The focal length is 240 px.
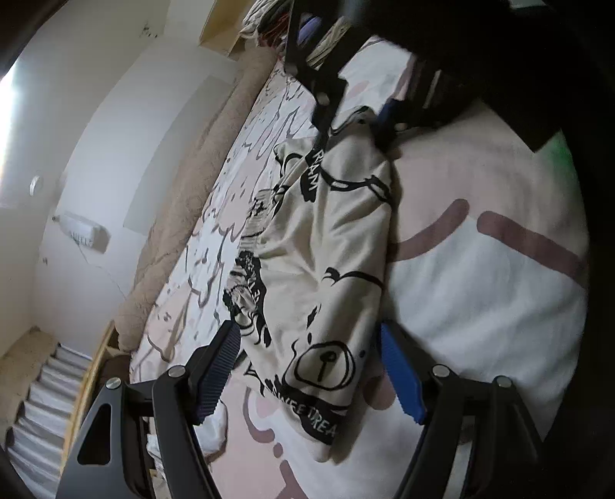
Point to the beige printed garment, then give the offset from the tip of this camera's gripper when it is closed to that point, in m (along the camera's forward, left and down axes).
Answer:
[327,250], offset (0.009, -0.013, -0.042)

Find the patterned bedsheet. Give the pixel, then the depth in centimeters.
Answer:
[480, 307], 7.2 centimeters

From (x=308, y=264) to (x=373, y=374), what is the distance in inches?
3.38

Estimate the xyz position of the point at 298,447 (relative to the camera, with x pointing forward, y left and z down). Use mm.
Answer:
(110, 4, 111)

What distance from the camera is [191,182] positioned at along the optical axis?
0.974 m

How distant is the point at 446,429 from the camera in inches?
1.69

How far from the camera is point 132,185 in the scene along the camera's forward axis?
1.048 m

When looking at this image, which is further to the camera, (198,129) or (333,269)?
(198,129)

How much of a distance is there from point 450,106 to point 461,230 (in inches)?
3.56

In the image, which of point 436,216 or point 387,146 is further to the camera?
point 387,146

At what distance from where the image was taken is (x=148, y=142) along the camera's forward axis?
1.049 metres

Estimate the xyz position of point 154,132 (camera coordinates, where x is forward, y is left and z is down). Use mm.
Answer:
(1056, 913, -788)

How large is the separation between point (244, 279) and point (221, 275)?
220mm

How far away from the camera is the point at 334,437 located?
9.6cm

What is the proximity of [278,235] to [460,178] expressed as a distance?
13.6 centimetres

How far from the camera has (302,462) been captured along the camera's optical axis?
0.102m

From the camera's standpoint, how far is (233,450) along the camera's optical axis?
17.2cm

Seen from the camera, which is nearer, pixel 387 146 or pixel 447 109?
pixel 447 109

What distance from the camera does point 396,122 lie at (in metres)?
0.129
